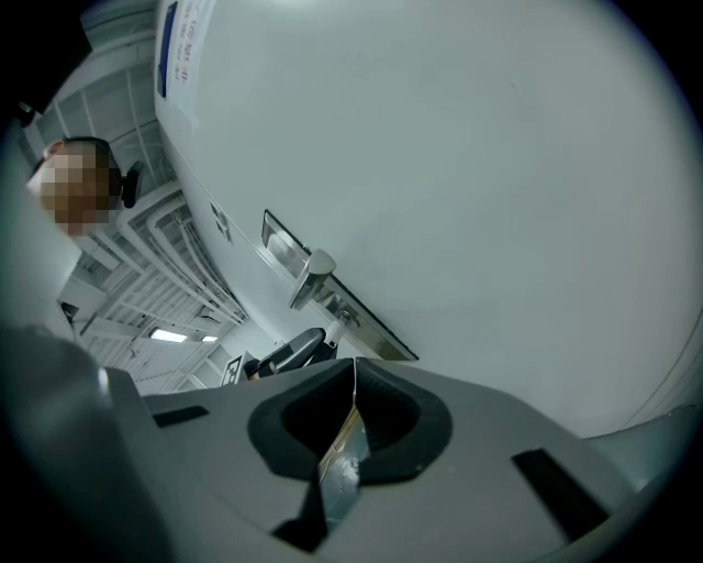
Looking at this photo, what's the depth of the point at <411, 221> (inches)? 5 in
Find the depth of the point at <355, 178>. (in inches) 5 in
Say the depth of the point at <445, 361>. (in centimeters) 22 cm
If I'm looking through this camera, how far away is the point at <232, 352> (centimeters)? 342 cm
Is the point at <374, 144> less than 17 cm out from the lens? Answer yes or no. yes
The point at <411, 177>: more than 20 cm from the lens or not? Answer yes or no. no
